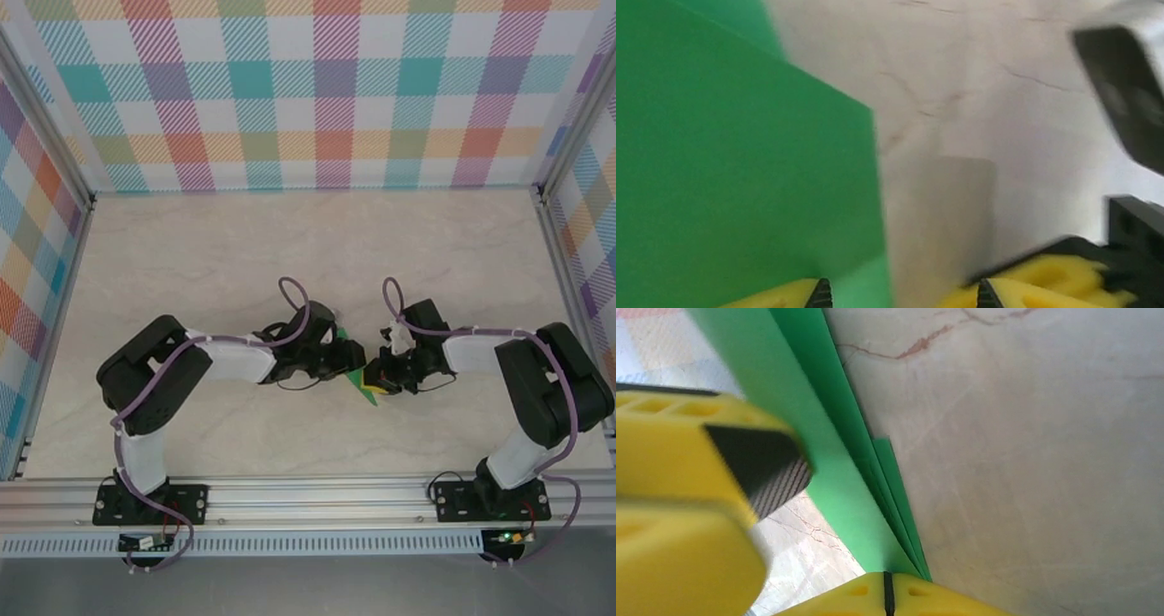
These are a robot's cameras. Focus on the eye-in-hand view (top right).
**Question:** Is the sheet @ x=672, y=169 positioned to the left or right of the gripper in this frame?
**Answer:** left

